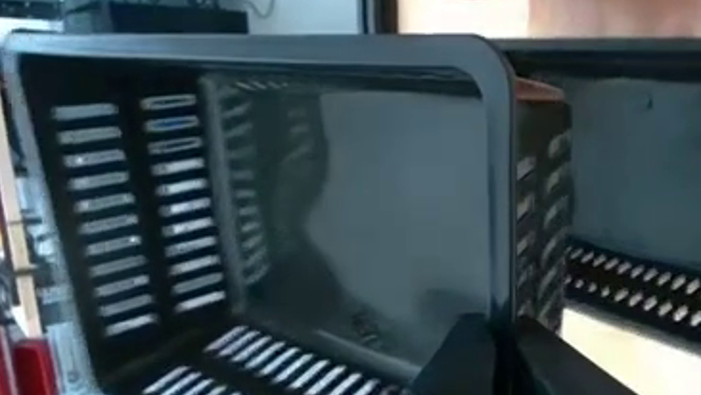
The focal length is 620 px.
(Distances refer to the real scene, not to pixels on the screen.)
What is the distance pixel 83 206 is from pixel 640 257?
22.9 cm

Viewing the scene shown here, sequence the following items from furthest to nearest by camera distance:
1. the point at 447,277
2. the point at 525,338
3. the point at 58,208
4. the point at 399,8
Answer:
the point at 399,8, the point at 58,208, the point at 447,277, the point at 525,338

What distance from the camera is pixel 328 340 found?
0.208 metres

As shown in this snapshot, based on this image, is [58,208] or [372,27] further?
[372,27]

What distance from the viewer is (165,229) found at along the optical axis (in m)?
0.215

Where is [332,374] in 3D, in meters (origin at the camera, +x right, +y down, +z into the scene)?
(-0.005, 0.056, 0.195)

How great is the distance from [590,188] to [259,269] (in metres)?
0.170

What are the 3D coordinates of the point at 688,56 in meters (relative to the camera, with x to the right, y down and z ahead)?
(0.119, -0.050, 0.206)

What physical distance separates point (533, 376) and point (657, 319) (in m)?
0.177

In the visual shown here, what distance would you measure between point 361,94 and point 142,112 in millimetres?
73

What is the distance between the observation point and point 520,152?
10.1 centimetres

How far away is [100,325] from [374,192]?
9.8 centimetres

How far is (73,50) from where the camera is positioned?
0.171 m

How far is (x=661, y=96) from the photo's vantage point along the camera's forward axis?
260 millimetres

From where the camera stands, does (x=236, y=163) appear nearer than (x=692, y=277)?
Yes

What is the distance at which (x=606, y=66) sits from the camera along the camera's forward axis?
0.819 ft

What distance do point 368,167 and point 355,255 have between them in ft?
0.098

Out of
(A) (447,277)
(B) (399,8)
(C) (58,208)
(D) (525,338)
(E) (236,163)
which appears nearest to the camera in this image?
(D) (525,338)

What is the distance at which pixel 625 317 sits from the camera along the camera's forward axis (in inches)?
9.11

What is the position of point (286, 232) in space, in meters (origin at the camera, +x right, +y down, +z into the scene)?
(-0.020, 0.012, 0.211)

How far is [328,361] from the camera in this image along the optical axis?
7.93 inches

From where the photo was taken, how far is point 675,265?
0.261m

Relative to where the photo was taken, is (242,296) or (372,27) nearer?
(242,296)
